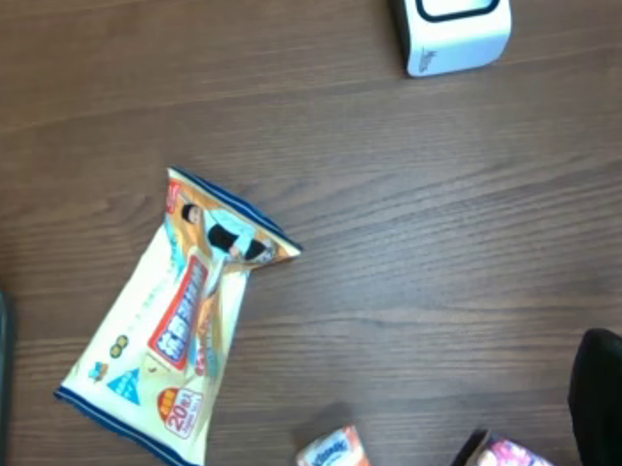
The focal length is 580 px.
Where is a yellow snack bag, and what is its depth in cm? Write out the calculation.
Pixel: (142, 383)
Edges: (127, 434), (244, 203)
Span in pixels = √((244 - 127)² + (434 - 203)²) = 259 px
True span ≈ 20.8 cm
Depth = focal length × true span / span in pixels = 580 × 20.8 / 259 = 46.6 cm
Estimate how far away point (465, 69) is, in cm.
55.1
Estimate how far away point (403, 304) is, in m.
0.494
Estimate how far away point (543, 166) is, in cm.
51.8
